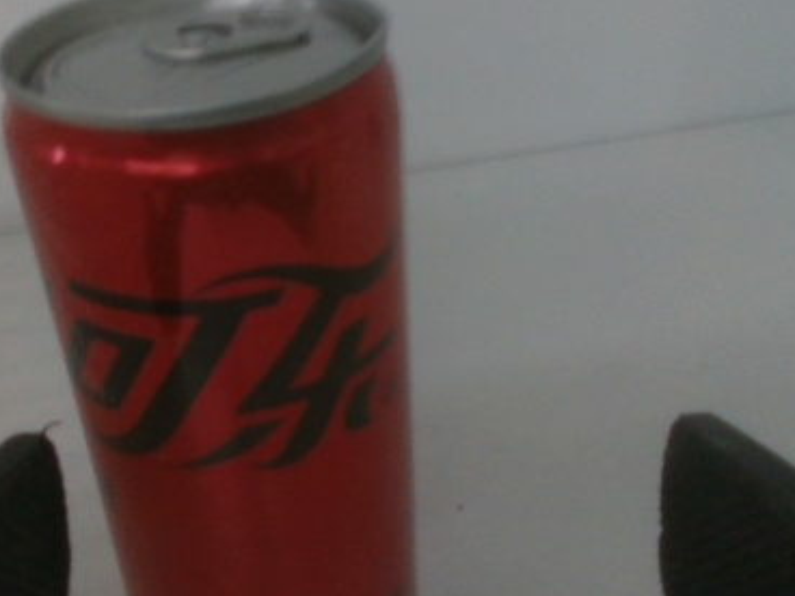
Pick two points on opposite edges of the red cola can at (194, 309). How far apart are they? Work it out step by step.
Physical size ≈ 5.3 cm
Edge pixels: (54, 316), (404, 301)
Apparent size = sqrt((404 - 54)^2 + (316 - 301)^2) = 350 px
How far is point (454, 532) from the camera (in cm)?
25.4
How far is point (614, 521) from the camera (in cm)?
25.6
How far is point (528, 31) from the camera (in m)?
0.400
